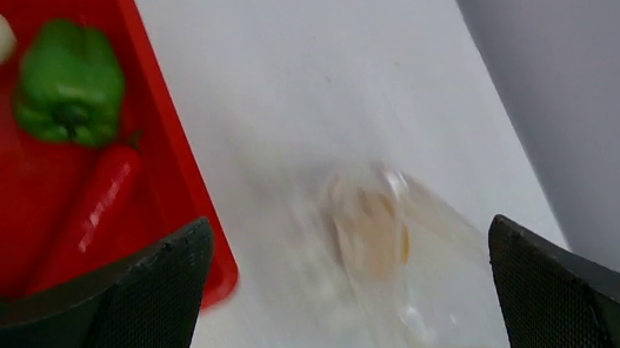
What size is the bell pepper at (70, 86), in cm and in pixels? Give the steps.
Physical span ~ 9.3 cm
Endpoints: (62, 142), (79, 24)
Apparent span = sqrt((79 - 62)**2 + (142 - 24)**2) = 119 px
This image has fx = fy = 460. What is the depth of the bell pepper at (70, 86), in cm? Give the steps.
Depth = focal length * physical span / apparent span = 460 * 9.3 / 119 = 35.9 cm
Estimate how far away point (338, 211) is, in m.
0.504
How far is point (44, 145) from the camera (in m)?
0.369
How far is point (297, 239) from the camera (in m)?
0.470
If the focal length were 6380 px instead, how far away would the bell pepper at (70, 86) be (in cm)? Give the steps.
Depth = focal length * physical span / apparent span = 6380 * 9.3 / 119 = 498.6 cm
